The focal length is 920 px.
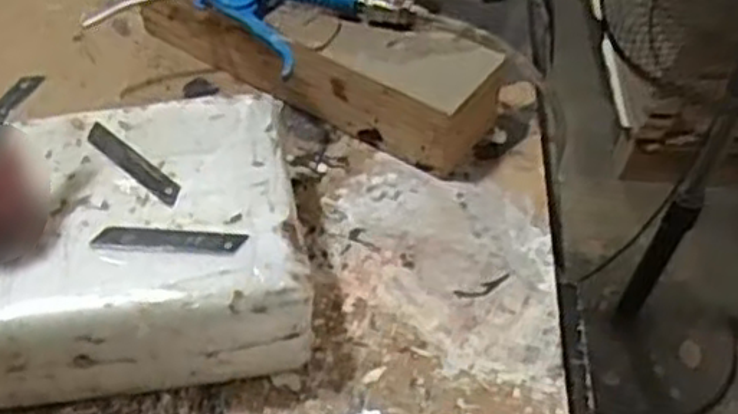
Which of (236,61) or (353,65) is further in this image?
(236,61)

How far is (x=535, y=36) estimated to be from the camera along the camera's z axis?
0.919 m

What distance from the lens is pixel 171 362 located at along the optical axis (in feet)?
1.955

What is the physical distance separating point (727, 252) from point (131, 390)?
1386 millimetres

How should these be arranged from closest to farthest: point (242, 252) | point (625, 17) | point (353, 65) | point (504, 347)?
point (242, 252) → point (504, 347) → point (353, 65) → point (625, 17)

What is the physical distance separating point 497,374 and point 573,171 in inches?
48.12

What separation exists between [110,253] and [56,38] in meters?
0.372

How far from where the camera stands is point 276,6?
2.554 feet

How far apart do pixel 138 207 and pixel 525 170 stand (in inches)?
12.57

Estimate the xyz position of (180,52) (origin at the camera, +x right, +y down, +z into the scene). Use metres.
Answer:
(-0.177, -0.145, 0.859)

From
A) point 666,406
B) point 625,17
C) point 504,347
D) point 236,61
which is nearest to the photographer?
point 504,347

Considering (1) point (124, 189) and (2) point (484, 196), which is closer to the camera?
(1) point (124, 189)

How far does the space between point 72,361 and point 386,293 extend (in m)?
0.234

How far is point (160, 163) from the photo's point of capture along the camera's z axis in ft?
2.080

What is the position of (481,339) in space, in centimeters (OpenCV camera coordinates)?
(7.8, 9.4, 65.9)

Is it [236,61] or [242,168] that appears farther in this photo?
[236,61]

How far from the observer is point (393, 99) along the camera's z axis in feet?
2.405

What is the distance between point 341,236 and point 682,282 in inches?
43.52

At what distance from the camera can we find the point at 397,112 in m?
0.739

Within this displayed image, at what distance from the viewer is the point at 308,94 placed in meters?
0.787

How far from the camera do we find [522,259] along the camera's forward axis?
2.313 feet

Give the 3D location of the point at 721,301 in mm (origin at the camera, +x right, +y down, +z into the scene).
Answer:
(599, 165, 1676)

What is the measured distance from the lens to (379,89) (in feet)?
2.410
